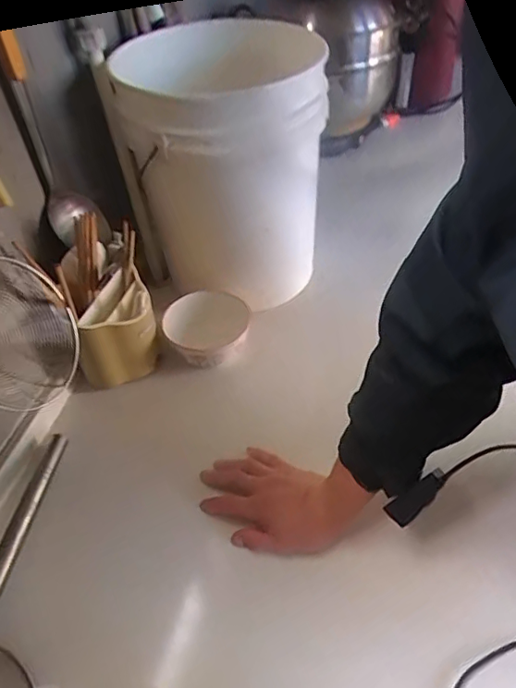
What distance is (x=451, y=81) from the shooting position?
1.381 meters

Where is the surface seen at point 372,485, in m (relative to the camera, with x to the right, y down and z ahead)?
(0.117, 0.144, 0.543)

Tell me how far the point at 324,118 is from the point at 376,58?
0.448m

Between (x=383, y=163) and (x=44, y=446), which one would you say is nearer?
(x=44, y=446)

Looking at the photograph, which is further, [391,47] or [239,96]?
[391,47]

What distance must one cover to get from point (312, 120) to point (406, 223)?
77.9 cm

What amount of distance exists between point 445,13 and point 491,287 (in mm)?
1318

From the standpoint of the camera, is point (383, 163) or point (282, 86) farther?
point (383, 163)

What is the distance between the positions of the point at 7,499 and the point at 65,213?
1.159 feet

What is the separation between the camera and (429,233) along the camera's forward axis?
0.398 m

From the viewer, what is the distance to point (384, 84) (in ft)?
3.640

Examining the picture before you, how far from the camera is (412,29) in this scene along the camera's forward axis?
1.238 m

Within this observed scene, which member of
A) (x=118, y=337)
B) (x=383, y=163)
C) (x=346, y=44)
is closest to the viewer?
(x=118, y=337)

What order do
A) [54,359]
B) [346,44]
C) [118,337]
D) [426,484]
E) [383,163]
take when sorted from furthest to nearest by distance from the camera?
[383,163]
[346,44]
[118,337]
[54,359]
[426,484]

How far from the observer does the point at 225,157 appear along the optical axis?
24.55 inches

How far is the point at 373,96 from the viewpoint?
110.1 cm

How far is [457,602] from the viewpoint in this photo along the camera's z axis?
1.860 ft

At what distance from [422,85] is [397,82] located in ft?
0.297

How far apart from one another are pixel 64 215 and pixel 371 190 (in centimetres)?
89.7

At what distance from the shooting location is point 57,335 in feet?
2.005

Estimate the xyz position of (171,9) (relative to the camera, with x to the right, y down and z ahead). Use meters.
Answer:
(-0.148, -0.574, 0.910)

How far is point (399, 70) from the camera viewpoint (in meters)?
1.256

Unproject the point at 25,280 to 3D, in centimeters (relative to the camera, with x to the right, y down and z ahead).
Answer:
(-25.8, -7.0, 58.9)
